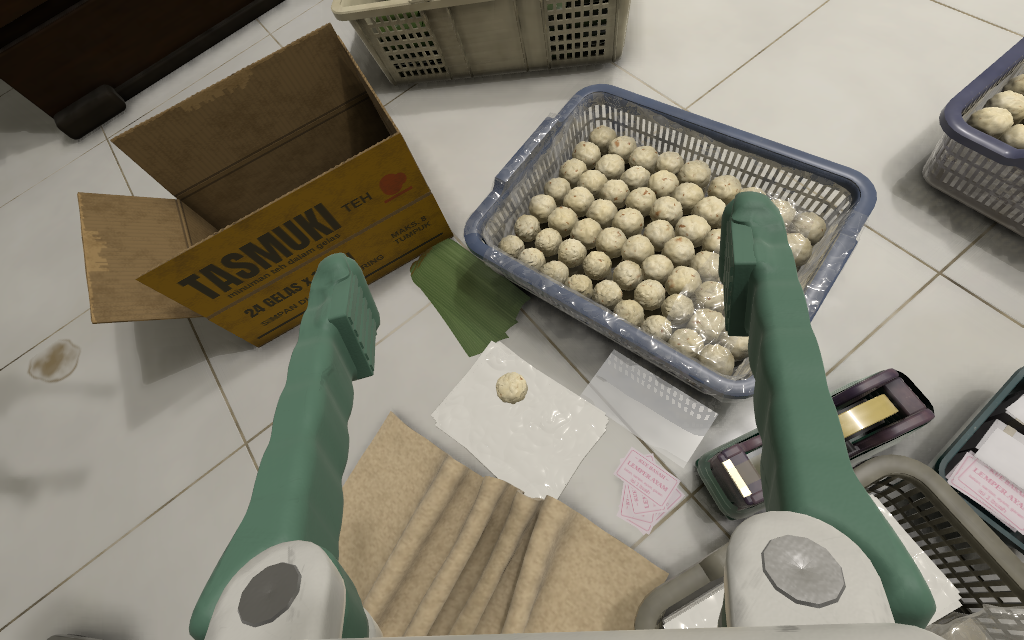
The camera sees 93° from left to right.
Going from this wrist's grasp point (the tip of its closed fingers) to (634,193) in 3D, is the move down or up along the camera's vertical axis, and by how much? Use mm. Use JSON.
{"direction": "up", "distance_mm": 143}

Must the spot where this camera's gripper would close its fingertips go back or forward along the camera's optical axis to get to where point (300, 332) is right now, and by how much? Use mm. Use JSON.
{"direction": "back", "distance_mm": 31}

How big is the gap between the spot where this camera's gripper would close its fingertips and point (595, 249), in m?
0.482

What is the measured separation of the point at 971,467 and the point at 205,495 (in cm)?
85.2

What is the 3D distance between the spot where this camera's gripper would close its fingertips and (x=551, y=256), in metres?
0.476

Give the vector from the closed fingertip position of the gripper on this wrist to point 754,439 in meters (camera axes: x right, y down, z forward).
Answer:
(0.233, 0.140, 0.307)

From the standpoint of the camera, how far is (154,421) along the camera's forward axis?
689 millimetres

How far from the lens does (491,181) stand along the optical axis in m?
0.757

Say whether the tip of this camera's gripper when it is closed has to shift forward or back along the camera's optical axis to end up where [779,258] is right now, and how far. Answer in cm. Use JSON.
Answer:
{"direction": "back", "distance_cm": 4.7}

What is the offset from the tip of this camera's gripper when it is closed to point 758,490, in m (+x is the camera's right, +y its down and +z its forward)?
(0.214, 0.175, 0.262)

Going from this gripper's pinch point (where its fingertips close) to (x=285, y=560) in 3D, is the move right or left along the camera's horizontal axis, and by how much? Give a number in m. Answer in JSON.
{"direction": "left", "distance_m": 0.045}

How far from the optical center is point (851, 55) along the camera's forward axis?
729mm

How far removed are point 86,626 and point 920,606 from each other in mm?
841

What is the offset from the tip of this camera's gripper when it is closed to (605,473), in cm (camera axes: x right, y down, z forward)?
(9.7, 19.4, 37.3)

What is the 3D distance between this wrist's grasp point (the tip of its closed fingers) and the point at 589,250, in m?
0.480

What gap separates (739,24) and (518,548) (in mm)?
868

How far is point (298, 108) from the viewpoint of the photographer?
710 mm

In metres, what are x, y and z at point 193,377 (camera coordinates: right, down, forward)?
(-0.467, 0.084, 0.708)

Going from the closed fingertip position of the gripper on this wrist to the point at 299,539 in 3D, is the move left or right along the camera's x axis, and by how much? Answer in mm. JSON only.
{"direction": "left", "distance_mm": 47}

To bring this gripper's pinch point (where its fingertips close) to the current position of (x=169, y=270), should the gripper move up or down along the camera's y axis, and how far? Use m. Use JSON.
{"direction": "up", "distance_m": 0.034}
